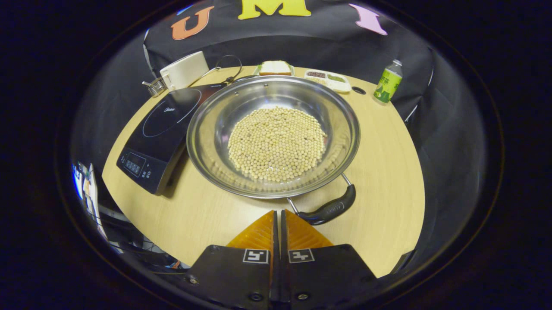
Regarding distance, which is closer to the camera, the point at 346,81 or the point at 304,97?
the point at 304,97

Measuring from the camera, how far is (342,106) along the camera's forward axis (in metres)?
0.206

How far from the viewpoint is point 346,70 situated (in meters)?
0.516

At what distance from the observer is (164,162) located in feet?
0.627

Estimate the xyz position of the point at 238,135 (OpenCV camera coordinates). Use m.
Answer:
(-0.072, -0.048, 0.250)

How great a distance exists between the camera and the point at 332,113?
0.746 feet

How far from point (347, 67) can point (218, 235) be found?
873 mm

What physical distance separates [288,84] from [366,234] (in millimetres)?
354

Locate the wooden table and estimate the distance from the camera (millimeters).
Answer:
(388, 172), 217 millimeters

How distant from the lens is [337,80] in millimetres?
391

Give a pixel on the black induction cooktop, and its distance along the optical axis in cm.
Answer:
(161, 125), 23.8 cm

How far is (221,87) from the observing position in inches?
12.02

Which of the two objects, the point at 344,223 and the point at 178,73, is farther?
the point at 178,73

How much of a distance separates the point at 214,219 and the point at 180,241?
98 mm

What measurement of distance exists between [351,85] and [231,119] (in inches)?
17.92

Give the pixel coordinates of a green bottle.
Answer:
(388, 82)

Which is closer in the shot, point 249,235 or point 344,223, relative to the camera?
point 249,235

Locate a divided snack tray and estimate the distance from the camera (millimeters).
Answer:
[327, 79], 387 millimeters

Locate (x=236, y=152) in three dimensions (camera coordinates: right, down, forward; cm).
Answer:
(-7.0, -1.2, 23.3)

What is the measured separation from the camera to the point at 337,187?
212 mm

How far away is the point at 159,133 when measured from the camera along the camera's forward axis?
22.5 centimetres

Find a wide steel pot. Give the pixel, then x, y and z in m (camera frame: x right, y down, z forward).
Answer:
(207, 129), at (-0.125, -0.059, 0.222)
